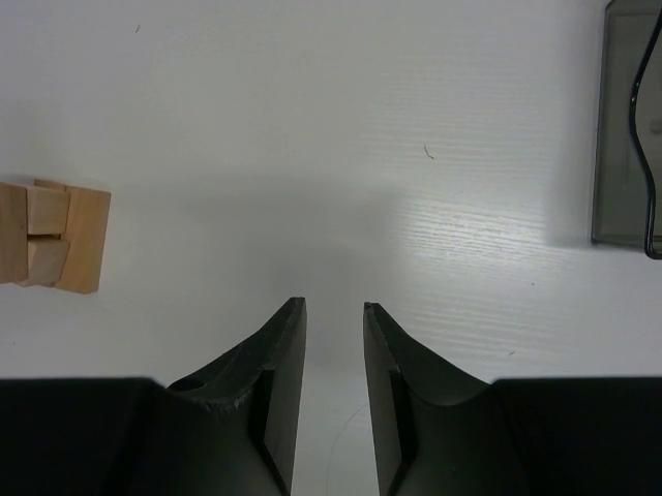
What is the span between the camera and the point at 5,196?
23.8 centimetres

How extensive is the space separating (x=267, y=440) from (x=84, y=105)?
31.3 centimetres

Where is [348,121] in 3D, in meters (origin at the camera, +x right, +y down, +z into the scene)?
(0.006, -0.089, 0.274)

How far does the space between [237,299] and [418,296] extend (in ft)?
0.415

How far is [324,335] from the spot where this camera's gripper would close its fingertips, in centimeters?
14.0

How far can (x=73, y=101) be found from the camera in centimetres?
29.3

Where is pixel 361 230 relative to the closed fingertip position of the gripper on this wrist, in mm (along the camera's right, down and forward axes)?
(18, -37, 128)

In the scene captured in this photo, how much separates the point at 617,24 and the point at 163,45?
30.0cm

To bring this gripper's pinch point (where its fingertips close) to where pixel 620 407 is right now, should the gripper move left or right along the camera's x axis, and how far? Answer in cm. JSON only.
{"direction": "right", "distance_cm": 2.6}

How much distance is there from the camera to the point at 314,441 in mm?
289

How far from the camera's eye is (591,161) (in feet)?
0.855

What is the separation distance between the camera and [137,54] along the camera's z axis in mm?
286

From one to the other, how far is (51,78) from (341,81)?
0.701 feet

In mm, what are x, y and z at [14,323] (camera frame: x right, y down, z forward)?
(-248, 54, 308)

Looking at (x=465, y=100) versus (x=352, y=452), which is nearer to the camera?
(x=465, y=100)

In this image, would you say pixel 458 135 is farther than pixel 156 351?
No

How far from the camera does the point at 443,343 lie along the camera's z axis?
276 mm

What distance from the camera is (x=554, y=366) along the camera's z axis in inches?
10.60

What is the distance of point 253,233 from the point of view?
285mm

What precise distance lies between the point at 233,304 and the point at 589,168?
0.838 ft

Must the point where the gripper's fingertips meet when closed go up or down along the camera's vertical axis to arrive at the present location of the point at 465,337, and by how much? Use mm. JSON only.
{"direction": "down", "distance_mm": 35}

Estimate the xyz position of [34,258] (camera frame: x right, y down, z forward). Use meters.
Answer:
(-0.196, 0.004, 0.259)

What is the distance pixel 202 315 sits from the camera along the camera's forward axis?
292 millimetres

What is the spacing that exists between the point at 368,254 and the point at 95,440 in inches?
9.85
